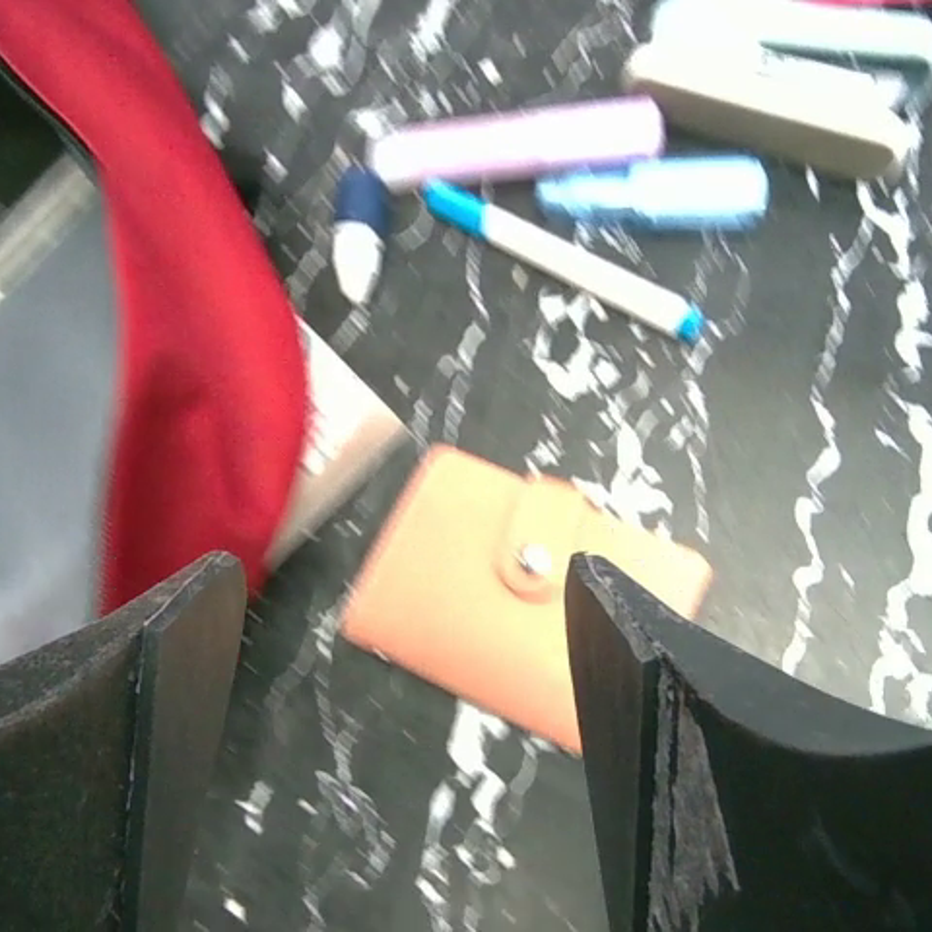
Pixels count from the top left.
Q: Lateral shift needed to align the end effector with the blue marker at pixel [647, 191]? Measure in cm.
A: Right by 8.7cm.
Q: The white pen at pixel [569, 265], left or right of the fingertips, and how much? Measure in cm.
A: Right by 5.8cm.
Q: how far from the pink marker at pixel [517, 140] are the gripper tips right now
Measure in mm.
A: About 240mm.
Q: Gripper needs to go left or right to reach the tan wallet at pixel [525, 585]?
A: Right.
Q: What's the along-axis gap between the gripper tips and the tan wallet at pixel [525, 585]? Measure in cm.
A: About 6.7cm.
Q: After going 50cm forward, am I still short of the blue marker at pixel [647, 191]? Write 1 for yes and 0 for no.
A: 0
